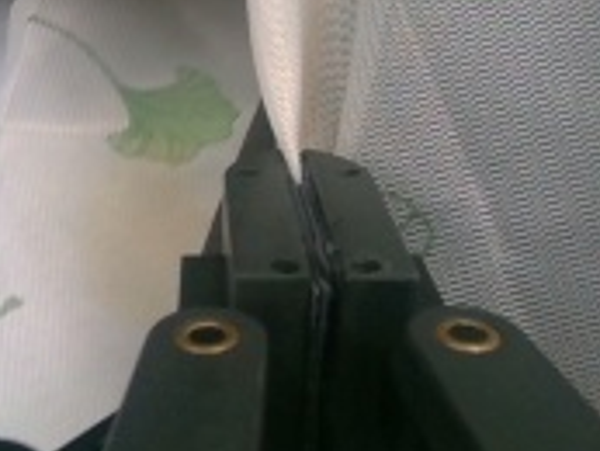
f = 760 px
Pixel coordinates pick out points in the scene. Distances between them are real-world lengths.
### Any idea how far pixel (15, 36) is from pixel (393, 334)?
About 6.8 inches apart.

### Work out how far pixel (338, 313) is from the camera's viewpoint.
It's roughly 3.3 inches from the lens.

### Measure pixel (525, 53) to pixel (327, 338), straight line.
Estimated: 2.7 inches.

### Distance from pixel (338, 313) to pixel (473, 282)?
Close to 2.2 inches.

### How far off is pixel (525, 53) from whoever took this picture?
Roughly 5.0 inches.

### Which is the closer of the two, pixel (29, 279) or pixel (393, 334)?
Pixel (393, 334) is closest.

### Tell me the distance from the viewpoint to pixel (327, 338).
The depth is 3.3 inches.

